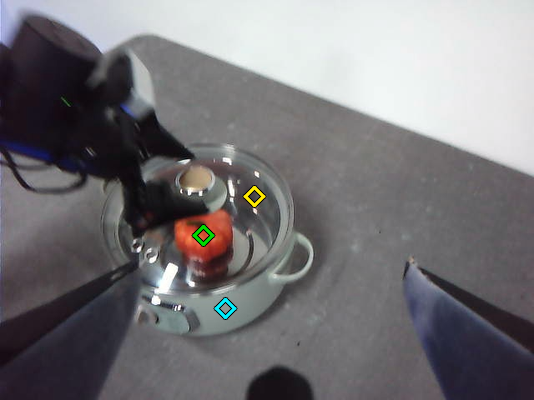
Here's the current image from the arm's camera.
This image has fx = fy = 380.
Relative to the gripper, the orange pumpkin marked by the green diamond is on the left.
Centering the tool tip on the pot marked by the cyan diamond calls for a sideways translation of 5.5 centimetres left.
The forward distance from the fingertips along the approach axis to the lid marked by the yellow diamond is 40.4 centimetres.
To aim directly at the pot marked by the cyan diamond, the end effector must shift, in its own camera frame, down.
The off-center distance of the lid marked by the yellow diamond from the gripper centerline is 2.7 centimetres left.
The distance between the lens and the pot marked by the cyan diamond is 43.8 centimetres.
